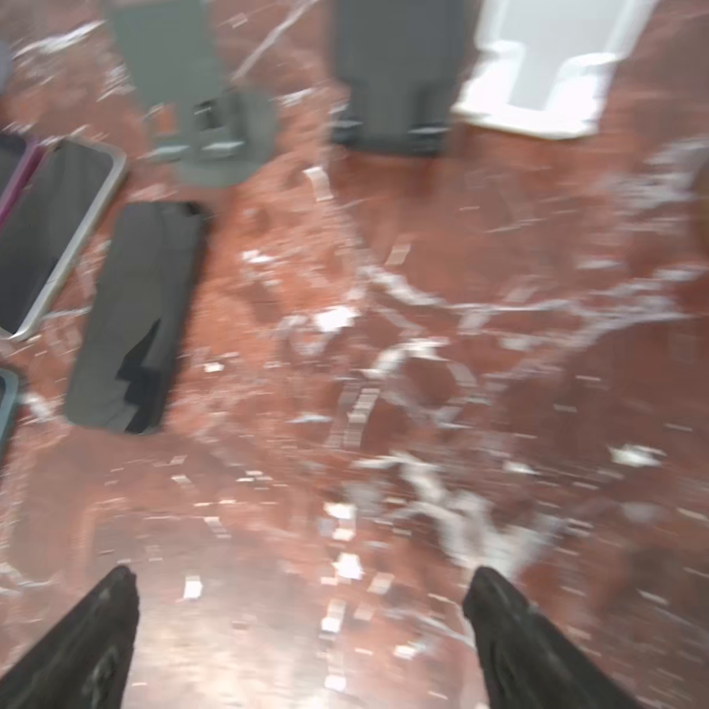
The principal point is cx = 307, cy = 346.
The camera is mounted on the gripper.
Taking the camera as the origin, where is the black phone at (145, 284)? Express it as x, y, z in inches along x right, y down, z forward.

-3.9, -1.8, 10.3

